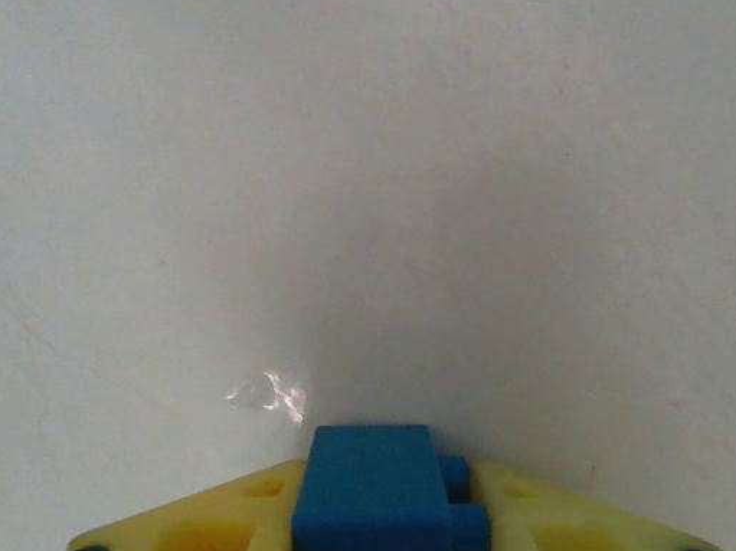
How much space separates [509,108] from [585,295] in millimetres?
32

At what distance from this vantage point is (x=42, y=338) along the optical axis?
4.47 inches

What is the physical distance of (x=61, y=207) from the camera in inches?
4.31

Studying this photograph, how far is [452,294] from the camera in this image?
0.307ft

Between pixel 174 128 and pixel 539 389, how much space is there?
78 mm

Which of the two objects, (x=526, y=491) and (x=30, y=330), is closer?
(x=526, y=491)

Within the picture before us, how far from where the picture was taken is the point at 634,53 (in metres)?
0.08

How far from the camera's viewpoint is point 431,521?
0.222 ft

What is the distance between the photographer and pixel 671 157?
0.08 metres

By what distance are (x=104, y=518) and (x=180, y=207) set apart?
6.5 centimetres

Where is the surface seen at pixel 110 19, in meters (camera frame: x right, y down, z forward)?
(-0.046, -0.046, 0.103)

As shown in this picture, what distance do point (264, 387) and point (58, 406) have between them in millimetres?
45

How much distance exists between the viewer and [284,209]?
0.324ft

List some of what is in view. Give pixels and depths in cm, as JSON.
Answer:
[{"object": "white table", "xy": [389, 157], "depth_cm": 9.4}]

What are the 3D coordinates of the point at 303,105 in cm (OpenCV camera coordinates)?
(-1.1, -2.9, 9.6)

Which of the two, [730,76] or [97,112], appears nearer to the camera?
[730,76]

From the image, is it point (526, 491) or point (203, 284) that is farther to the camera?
point (203, 284)

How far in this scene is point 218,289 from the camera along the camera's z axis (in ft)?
0.34
